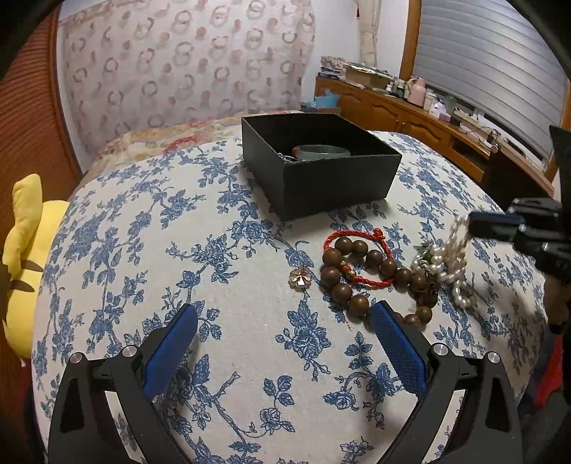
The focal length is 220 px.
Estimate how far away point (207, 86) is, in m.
1.49
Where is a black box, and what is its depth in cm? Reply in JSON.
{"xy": [300, 189], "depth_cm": 16.7}
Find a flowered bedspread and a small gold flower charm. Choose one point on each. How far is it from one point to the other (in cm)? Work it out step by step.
Flowered bedspread: at (278, 379), depth ≈ 10.6 cm
Small gold flower charm: at (300, 277), depth ≈ 14.8 cm
Difference across the image ≈ 5.5 cm
Depth difference = 14.8 - 10.6 = 4.2 cm
Straight-line distance = √(difference across the image² + depth difference²) = √(5.5² + 4.2²) = 6.9 cm
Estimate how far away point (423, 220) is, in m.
0.21
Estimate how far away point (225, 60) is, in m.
1.37
